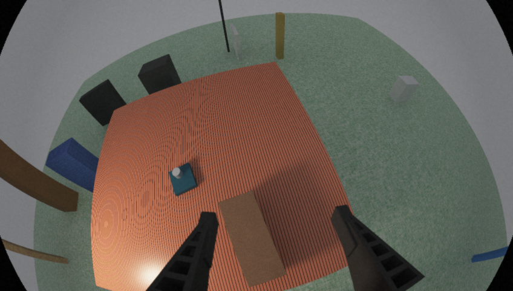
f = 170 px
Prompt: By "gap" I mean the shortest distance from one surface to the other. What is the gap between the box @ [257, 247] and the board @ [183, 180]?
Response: ~4.7 in

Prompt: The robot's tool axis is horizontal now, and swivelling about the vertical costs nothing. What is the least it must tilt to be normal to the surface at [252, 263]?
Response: ~90°

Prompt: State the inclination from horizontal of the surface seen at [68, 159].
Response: ~90°

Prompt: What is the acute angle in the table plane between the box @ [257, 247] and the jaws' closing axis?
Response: ~70°

